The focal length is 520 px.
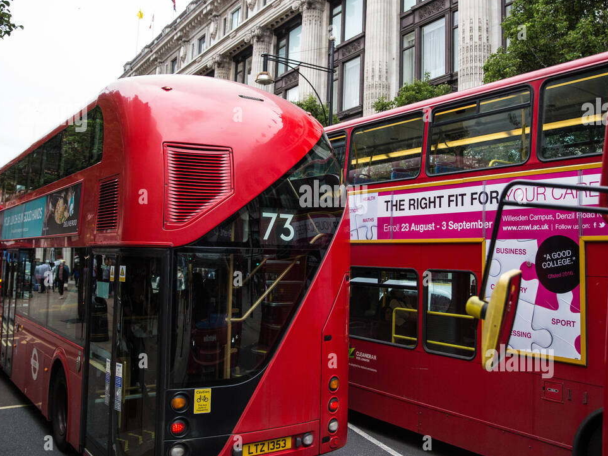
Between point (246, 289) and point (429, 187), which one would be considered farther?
point (429, 187)

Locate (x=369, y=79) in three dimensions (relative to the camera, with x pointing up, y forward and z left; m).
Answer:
(7.14, 24.98, -3.15)

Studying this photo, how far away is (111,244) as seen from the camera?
4838 millimetres

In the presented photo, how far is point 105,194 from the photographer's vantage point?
5088mm

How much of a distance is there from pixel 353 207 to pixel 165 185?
3.92 meters

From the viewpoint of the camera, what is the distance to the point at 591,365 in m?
4.71

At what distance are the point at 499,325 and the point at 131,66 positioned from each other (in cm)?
6463

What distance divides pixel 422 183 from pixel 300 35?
2722 centimetres

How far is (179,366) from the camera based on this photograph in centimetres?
437

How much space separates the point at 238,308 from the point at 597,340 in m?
3.31

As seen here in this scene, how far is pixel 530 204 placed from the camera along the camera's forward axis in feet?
6.57

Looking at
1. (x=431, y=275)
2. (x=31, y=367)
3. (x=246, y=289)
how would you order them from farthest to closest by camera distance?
(x=31, y=367) > (x=431, y=275) > (x=246, y=289)

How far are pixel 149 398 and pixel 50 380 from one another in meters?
2.97

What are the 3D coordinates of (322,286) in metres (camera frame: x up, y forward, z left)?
(-0.58, 5.21, -0.19)

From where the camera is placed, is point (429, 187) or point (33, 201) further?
point (33, 201)

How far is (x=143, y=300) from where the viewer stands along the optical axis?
452cm

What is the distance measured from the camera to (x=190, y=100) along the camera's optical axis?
15.8 ft

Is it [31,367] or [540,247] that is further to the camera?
[31,367]

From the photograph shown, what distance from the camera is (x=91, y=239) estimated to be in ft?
17.6

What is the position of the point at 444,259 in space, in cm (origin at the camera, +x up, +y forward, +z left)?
(-38, 630, -172)

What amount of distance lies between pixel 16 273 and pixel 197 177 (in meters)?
5.62

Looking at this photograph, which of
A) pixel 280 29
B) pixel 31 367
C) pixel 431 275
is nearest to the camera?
pixel 431 275

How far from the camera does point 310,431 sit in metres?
5.06
